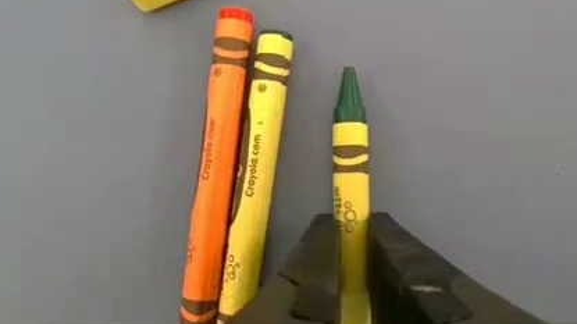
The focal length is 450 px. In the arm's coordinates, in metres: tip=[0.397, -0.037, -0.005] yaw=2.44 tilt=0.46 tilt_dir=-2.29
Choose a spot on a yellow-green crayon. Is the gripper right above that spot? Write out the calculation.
Yellow-green crayon: at (351, 184)
Spot straight below the gripper: (352, 244)
Error right in the picture ≈ -0.001 m
Error up in the picture ≈ 0.015 m
Picture right, in the arm's axes = (cos(yaw), sin(yaw)) = (cos(2.44), sin(2.44)) = (-0.764, 0.645)
Picture up, in the arm's axes = (-sin(yaw), cos(yaw)) = (-0.645, -0.764)
Move = error right × picture right + error up × picture up = -0.001 × (-0.764, 0.645) + 0.015 × (-0.645, -0.764) = (-0.009, -0.012) m
Goal = tip + move = (0.397, -0.037) + (-0.009, -0.012) = (0.388, -0.049) m
Length of the move = √((-0.009)² + (-0.012)²) = 0.015 m
Lined up (within 0.02 m)? 0.015 < 0.02, so yes
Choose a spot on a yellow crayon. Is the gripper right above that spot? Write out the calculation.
Yellow crayon: at (252, 162)
Spot straight below the gripper: (352, 244)
Error right in the picture ≈ -0.023 m
Error up in the picture ≈ 0.020 m
Picture right, in the arm's axes = (cos(yaw), sin(yaw)) = (cos(2.44), sin(2.44)) = (-0.764, 0.645)
Picture up, in the arm's axes = (-sin(yaw), cos(yaw)) = (-0.645, -0.764)
Move = error right × picture right + error up × picture up = -0.023 × (-0.764, 0.645) + 0.020 × (-0.645, -0.764) = (0.005, -0.030) m
Goal = tip + move = (0.397, -0.037) + (0.005, -0.030) = (0.402, -0.067) m
Length of the move = √(0.005² + (-0.030)²) = 0.030 m
Lined up (within 0.02 m)? 0.030 ≥ 0.02, so no
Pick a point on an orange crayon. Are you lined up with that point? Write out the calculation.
Orange crayon: at (214, 170)
Spot straight below the gripper: (352, 244)
Error right in the picture ≈ -0.032 m
Error up in the picture ≈ 0.018 m
Picture right, in the arm's axes = (cos(yaw), sin(yaw)) = (cos(2.44), sin(2.44)) = (-0.764, 0.645)
Picture up, in the arm's axes = (-sin(yaw), cos(yaw)) = (-0.645, -0.764)
Move = error right × picture right + error up × picture up = -0.032 × (-0.764, 0.645) + 0.018 × (-0.645, -0.764) = (0.013, -0.034) m
Goal = tip + move = (0.397, -0.037) + (0.013, -0.034) = (0.410, -0.071) m
Length of the move = √(0.013² + (-0.034)²) = 0.036 m
Lined up (within 0.02 m)? 0.036 ≥ 0.02, so no
